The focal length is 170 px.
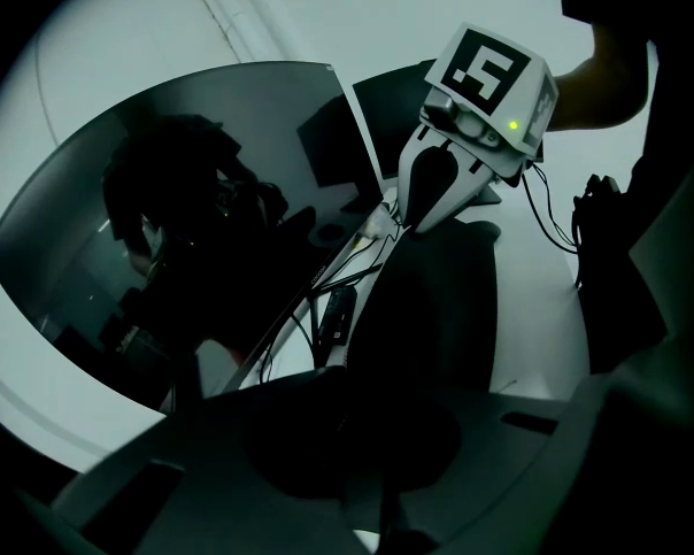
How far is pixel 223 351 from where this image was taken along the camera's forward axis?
187 millimetres

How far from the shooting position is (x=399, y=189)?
17.8 centimetres

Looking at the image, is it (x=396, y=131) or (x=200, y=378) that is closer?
(x=200, y=378)

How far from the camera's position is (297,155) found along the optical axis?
0.779ft

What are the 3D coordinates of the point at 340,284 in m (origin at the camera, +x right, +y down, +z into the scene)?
(-0.015, 0.016, 0.408)

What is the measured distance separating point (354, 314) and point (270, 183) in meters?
0.282

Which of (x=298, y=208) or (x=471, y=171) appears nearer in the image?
(x=471, y=171)

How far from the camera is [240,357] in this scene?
208mm

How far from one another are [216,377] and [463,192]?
0.353 metres

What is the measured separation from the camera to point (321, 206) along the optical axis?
296 mm

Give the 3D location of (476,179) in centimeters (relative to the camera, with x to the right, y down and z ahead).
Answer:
(11.2, -8.6, 11.9)

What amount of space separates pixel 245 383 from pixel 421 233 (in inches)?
17.06

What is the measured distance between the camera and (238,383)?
0.202 metres

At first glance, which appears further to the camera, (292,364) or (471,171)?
(292,364)

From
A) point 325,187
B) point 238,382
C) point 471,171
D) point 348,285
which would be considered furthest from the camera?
point 348,285

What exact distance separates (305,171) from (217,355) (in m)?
0.302

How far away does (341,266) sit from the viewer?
48.1cm

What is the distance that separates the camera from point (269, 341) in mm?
246

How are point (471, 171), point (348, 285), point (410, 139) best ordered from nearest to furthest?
point (471, 171)
point (410, 139)
point (348, 285)

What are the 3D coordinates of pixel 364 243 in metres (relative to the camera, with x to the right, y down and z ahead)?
(0.054, -0.106, 0.522)

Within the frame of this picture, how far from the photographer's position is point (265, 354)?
0.348m

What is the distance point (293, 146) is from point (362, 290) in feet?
1.027

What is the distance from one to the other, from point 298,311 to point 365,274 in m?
0.193
